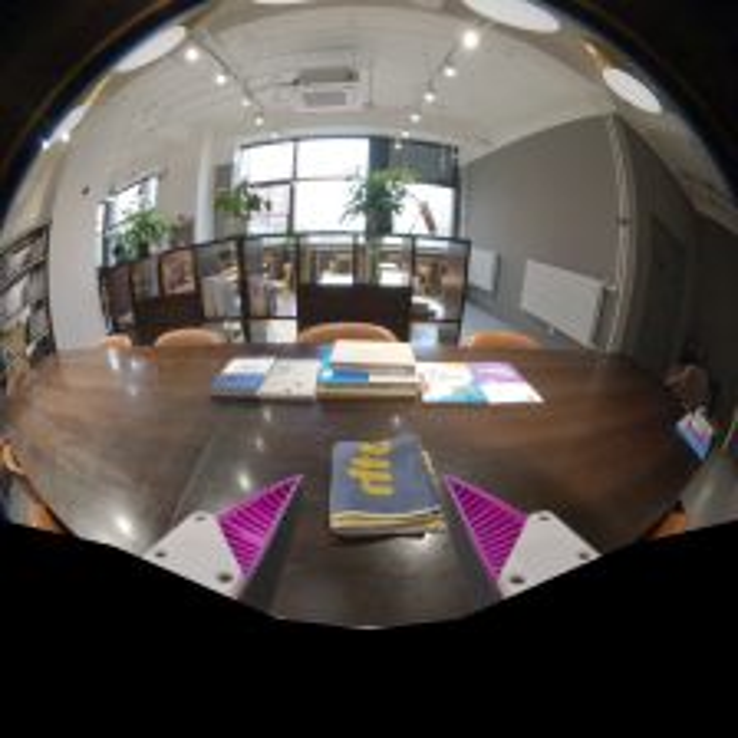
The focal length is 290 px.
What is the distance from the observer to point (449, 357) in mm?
1017

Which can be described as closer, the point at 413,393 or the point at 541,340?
the point at 413,393

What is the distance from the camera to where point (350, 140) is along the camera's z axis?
15.333 ft

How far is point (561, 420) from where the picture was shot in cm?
66.0

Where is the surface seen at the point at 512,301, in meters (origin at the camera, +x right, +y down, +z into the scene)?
(2.172, -1.017, 3.936)

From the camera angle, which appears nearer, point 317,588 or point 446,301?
point 317,588

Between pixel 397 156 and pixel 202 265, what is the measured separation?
5186 millimetres

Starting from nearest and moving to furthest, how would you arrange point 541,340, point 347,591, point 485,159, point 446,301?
point 347,591
point 446,301
point 541,340
point 485,159

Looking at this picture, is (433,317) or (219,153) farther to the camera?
(219,153)

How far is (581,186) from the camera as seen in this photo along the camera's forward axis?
1.921 m

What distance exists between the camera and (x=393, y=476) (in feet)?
1.515

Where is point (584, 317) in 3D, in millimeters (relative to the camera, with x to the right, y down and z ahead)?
(2146, -501, 2244)

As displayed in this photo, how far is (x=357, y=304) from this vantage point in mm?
1800

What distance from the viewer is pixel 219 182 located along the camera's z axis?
4.779 meters

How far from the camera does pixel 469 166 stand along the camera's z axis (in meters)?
4.594

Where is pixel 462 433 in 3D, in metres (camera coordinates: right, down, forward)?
(0.215, 0.150, 0.631)

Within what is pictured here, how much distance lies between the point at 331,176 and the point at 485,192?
315.9 cm

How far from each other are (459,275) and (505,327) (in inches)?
105.33

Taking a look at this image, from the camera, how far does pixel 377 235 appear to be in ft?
5.668

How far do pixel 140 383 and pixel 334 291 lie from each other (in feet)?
4.198

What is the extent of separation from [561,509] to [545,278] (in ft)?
10.854

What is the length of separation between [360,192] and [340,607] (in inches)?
81.05

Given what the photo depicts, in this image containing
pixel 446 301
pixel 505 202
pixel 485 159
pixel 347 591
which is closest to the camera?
pixel 347 591
